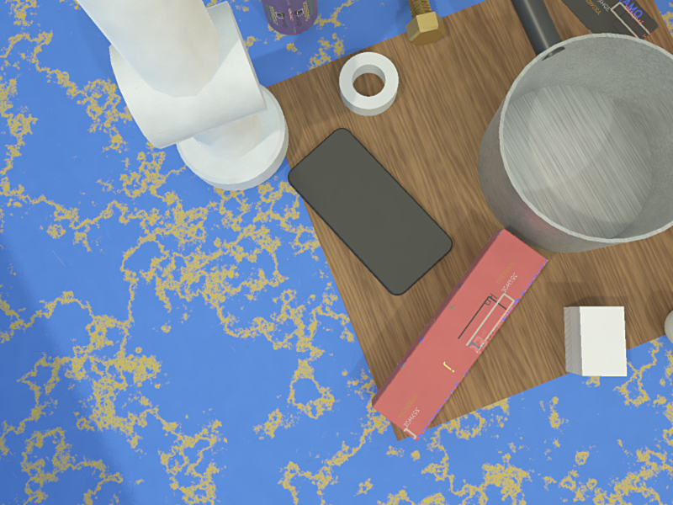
(1) How far away from the viewer does the block seen at [595, 341] sit? Tell me briefly.
Solution: That's 48.5cm.
(2) How far away from the viewer does the pot seen at [582, 140] sit? Tell me briefly.
Solution: That's 54.0cm.
(3) How far away from the viewer does the phone seen at [369, 211] sit? Tell me briefly.
Solution: That's 53.6cm.
(4) How far away from the viewer does the spot at pixel [533, 257] sit? Tell me briefly.
Solution: That's 49.3cm.
(5) How far away from the viewer does the spot at pixel [411, 206] sit? Tell me briefly.
Solution: That's 53.5cm.
(6) How far away from the viewer does the spot at pixel [204, 278] sit? Tell me briefly.
Solution: That's 54.5cm.
(7) How much distance separates the camera from the spot at pixel [615, 227]? Tell me briefly.
Solution: Approximately 53.0cm.
